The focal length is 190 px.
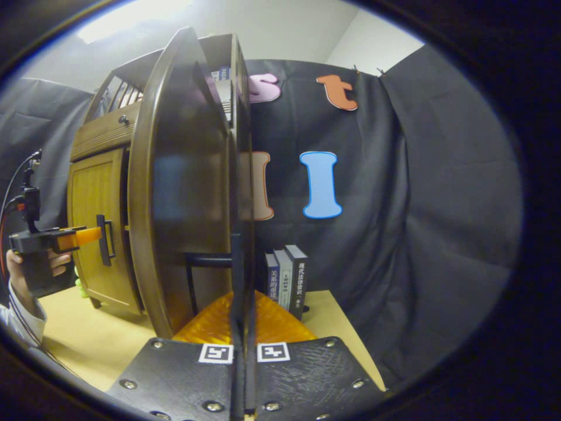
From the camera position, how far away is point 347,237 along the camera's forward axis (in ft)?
2.476

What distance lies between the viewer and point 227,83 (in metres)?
0.327

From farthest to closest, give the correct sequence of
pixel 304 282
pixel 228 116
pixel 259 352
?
pixel 304 282 → pixel 228 116 → pixel 259 352

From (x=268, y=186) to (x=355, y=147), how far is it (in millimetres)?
449

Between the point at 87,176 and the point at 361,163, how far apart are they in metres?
0.997

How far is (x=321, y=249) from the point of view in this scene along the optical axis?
2.481 feet

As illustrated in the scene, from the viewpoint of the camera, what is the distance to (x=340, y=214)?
29.70 inches

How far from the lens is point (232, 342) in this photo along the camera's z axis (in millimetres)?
62

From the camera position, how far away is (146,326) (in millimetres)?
351

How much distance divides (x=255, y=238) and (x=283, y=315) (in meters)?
0.644

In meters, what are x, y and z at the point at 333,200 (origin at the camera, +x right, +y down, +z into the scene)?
(0.224, -0.045, 0.755)

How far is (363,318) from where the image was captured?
0.769 m

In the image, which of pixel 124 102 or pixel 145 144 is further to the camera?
pixel 124 102

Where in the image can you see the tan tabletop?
[103,345]

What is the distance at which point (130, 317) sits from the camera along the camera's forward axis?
0.367 metres

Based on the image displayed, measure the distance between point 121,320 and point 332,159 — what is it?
1.060 m

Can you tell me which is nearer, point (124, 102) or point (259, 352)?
point (259, 352)

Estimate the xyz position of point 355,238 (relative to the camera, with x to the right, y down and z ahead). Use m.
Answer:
(0.327, 0.130, 0.753)
